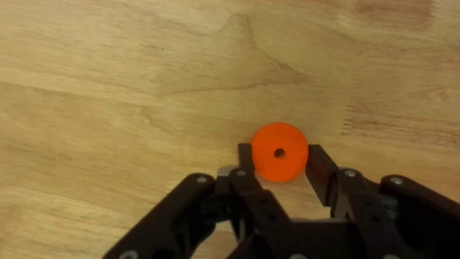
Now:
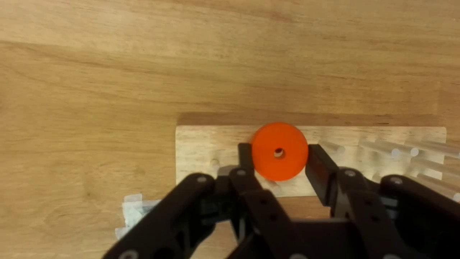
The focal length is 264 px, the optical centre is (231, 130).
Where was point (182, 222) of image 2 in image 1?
on the gripper
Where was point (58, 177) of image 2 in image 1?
out of view
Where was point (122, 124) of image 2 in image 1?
out of view
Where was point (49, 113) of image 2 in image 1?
out of view
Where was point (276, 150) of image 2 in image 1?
moved
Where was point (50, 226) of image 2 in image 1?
out of view
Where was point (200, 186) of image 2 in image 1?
on the gripper
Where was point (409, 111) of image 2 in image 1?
out of view
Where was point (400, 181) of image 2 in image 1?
on the gripper
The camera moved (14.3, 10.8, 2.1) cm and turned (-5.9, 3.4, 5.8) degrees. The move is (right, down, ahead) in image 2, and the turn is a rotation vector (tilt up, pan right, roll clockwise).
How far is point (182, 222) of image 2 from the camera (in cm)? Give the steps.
In image 1: it moves with the camera, so can't triangulate
Depth ≈ 9.4 cm
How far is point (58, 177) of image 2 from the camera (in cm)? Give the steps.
In image 1: out of view, so can't triangulate
Depth ≈ 18.2 cm
